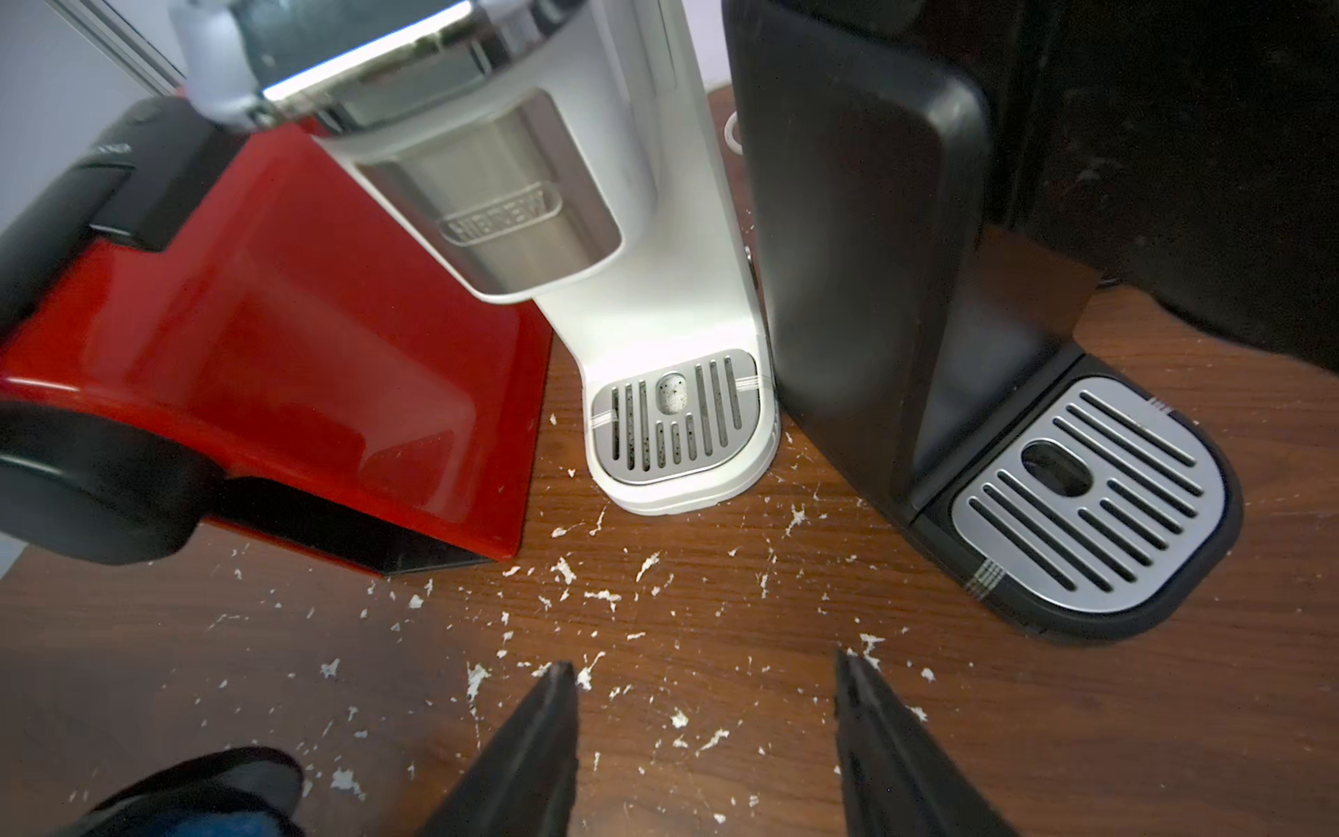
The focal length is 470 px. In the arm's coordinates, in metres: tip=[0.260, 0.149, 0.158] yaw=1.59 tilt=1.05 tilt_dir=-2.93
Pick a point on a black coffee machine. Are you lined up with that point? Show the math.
Black coffee machine: at (1132, 132)
Spot straight below the gripper: (789, 714)
Gap right in the picture ~ 0.084 m
Gap up in the picture ~ 0.066 m
Picture right, in the arm's axes = (cos(yaw), sin(yaw)) = (cos(1.59), sin(1.59)) = (-0.019, 1.000)
Picture up, in the arm's axes = (-sin(yaw), cos(yaw)) = (-1.000, -0.019)
Move = gap right * picture right + gap up * picture up = 0.084 * (-0.019, 1.000) + 0.066 * (-1.000, -0.019) = (-0.068, 0.083) m
New position = tip + move = (0.260, 0.149) + (-0.068, 0.083) = (0.192, 0.232) m
Distance to move = sqrt((-0.068)**2 + 0.083**2) = 0.107 m
Lined up (within 0.02 m)? 0.107 >= 0.02, so no
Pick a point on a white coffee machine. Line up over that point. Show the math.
White coffee machine: at (518, 120)
Spot straight below the gripper: (789, 714)
Gap right in the picture ~ -0.021 m
Gap up in the picture ~ 0.099 m
Picture right, in the arm's axes = (cos(yaw), sin(yaw)) = (cos(1.59), sin(1.59)) = (-0.019, 1.000)
Picture up, in the arm's axes = (-sin(yaw), cos(yaw)) = (-1.000, -0.019)
Move = gap right * picture right + gap up * picture up = -0.021 * (-0.019, 1.000) + 0.099 * (-1.000, -0.019) = (-0.099, -0.023) m
New position = tip + move = (0.260, 0.149) + (-0.099, -0.023) = (0.161, 0.126) m
Distance to move = sqrt((-0.099)**2 + (-0.023)**2) = 0.102 m
Lined up to begin with (within 0.02 m)? 0.102 >= 0.02, so no
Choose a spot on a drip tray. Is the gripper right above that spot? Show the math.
Drip tray: at (671, 420)
Spot straight below the gripper: (789, 714)
Gap right in the picture ~ -0.050 m
Gap up in the picture ~ 0.138 m
Picture right, in the arm's axes = (cos(yaw), sin(yaw)) = (cos(1.59), sin(1.59)) = (-0.019, 1.000)
Picture up, in the arm's axes = (-sin(yaw), cos(yaw)) = (-1.000, -0.019)
Move = gap right * picture right + gap up * picture up = -0.050 * (-0.019, 1.000) + 0.138 * (-1.000, -0.019) = (-0.137, -0.053) m
New position = tip + move = (0.260, 0.149) + (-0.137, -0.053) = (0.123, 0.096) m
Distance to move = sqrt((-0.137)**2 + (-0.053)**2) = 0.147 m
Lined up (within 0.02 m)? 0.147 >= 0.02, so no
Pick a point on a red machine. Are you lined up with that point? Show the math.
Red machine: at (267, 376)
Spot straight below the gripper: (789, 714)
Gap right in the picture ~ -0.168 m
Gap up in the picture ~ 0.100 m
Picture right, in the arm's axes = (cos(yaw), sin(yaw)) = (cos(1.59), sin(1.59)) = (-0.019, 1.000)
Picture up, in the arm's axes = (-sin(yaw), cos(yaw)) = (-1.000, -0.019)
Move = gap right * picture right + gap up * picture up = -0.168 * (-0.019, 1.000) + 0.100 * (-1.000, -0.019) = (-0.097, -0.170) m
New position = tip + move = (0.260, 0.149) + (-0.097, -0.170) = (0.163, -0.021) m
Distance to move = sqrt((-0.097)**2 + (-0.170)**2) = 0.196 m
Lined up (within 0.02 m)? 0.196 >= 0.02, so no
